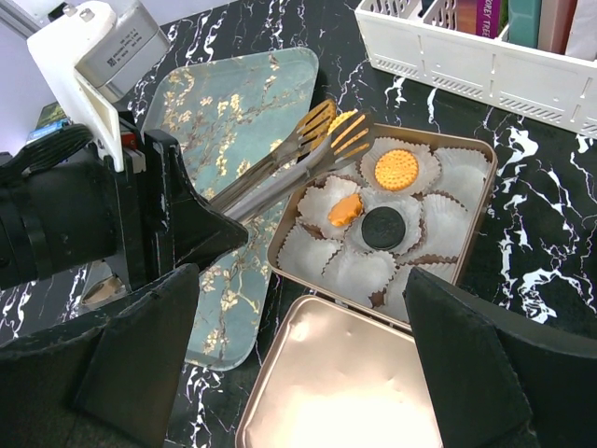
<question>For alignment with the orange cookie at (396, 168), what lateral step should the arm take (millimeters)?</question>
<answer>Right by 107mm</answer>
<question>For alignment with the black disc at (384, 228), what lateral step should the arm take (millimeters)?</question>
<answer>Right by 89mm</answer>
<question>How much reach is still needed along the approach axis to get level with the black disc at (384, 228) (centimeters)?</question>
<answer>16.6cm</answer>
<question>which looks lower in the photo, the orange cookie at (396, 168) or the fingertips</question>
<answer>The fingertips</answer>
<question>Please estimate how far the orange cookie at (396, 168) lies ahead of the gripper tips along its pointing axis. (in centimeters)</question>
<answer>22.7cm</answer>
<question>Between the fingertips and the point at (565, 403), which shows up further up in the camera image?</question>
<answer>The fingertips</answer>
